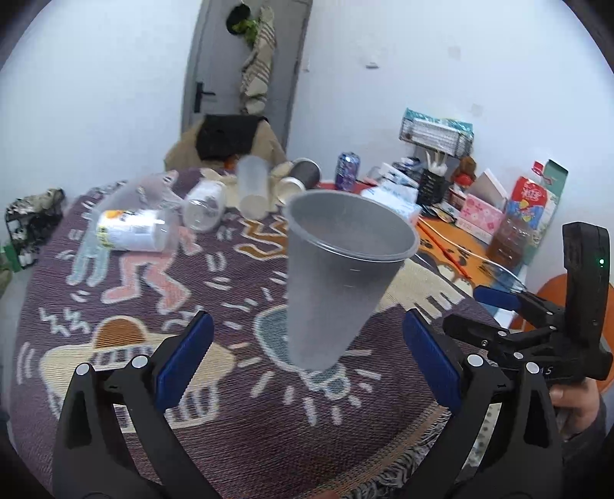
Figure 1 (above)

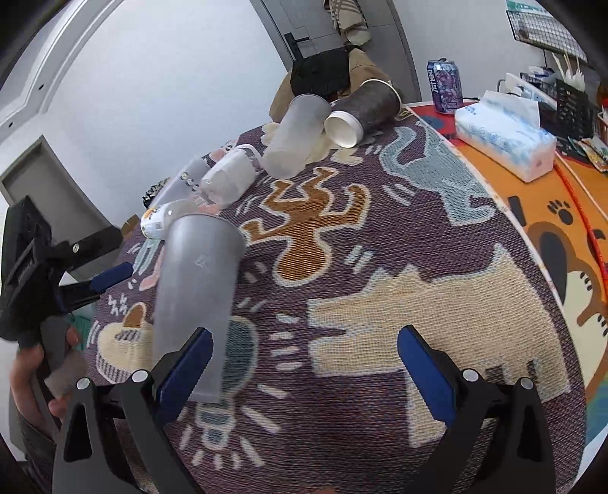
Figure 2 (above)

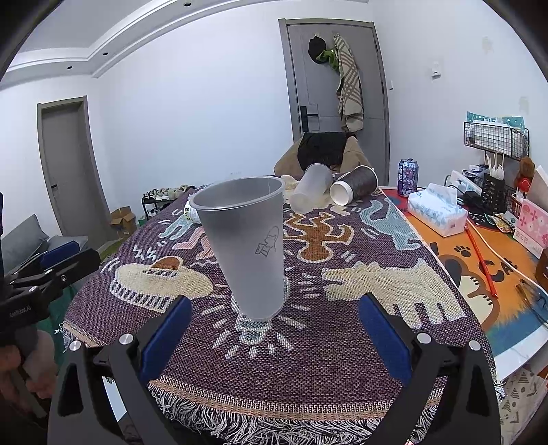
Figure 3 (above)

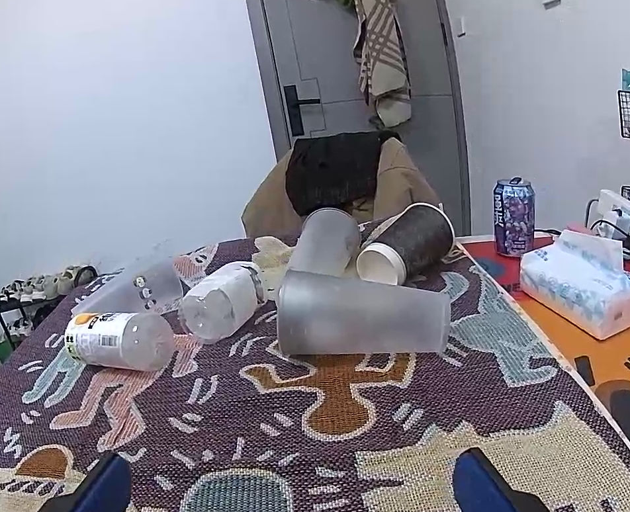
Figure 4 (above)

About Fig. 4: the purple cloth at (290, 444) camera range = 279 mm
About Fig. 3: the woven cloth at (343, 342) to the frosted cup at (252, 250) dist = 138 mm
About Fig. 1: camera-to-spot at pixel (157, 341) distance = 190 mm
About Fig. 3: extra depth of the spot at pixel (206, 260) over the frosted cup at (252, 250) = 184 mm
